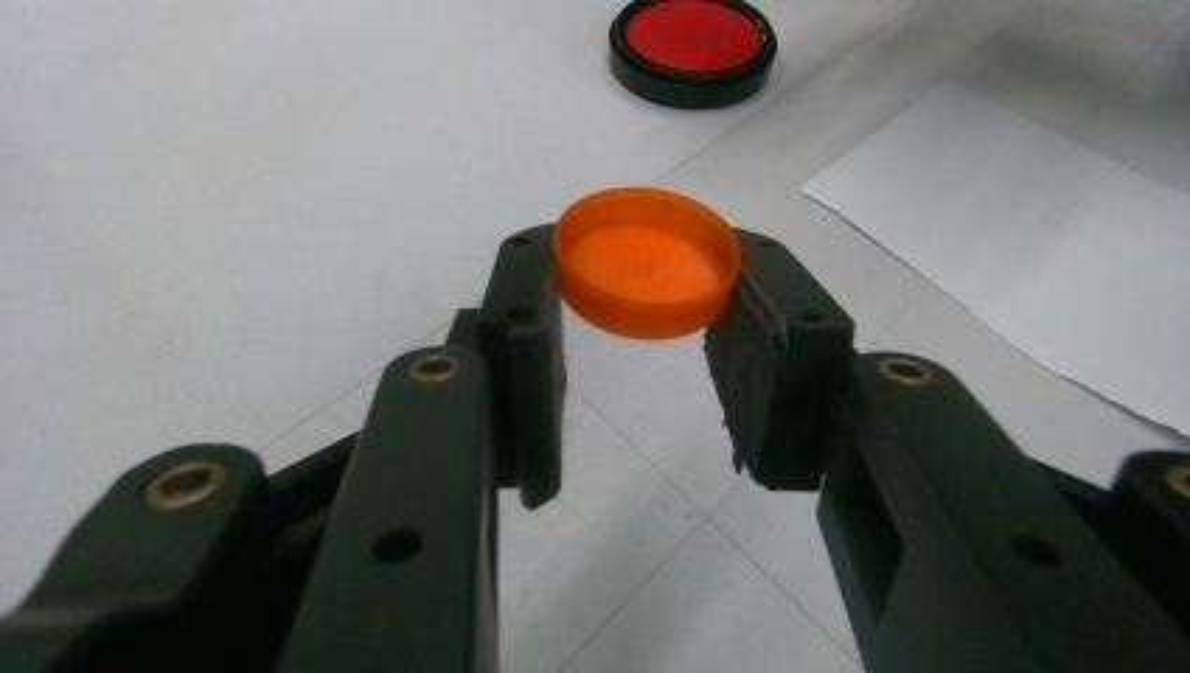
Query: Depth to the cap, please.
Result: ~4.4 inches
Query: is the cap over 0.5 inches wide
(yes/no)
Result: yes
